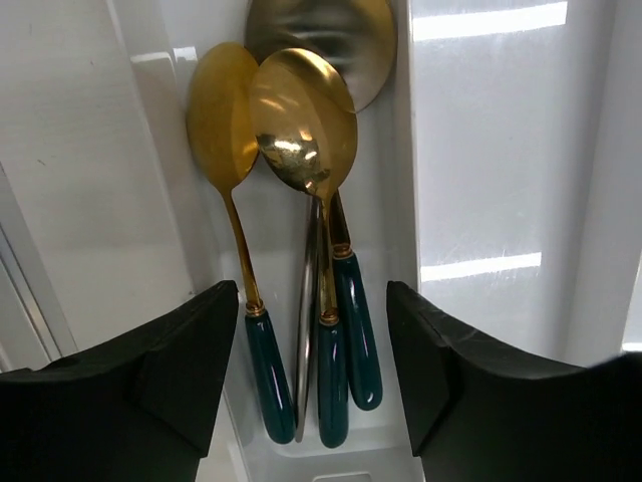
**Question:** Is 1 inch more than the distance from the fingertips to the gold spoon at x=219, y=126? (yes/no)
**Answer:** No.

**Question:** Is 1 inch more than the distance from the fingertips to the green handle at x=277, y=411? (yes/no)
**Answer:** No.

